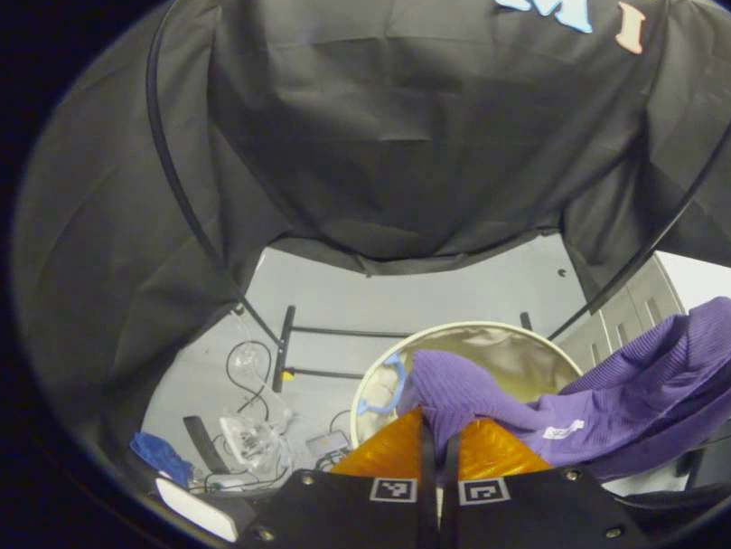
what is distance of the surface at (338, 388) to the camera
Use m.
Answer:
Maybe 0.704 m.
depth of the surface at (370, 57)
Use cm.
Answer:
I'd estimate 48.8 cm.
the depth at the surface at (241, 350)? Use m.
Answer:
0.811 m from the camera.
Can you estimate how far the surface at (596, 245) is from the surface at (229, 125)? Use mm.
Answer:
It's about 1330 mm.
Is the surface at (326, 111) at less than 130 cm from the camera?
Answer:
yes
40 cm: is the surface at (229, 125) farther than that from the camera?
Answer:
yes
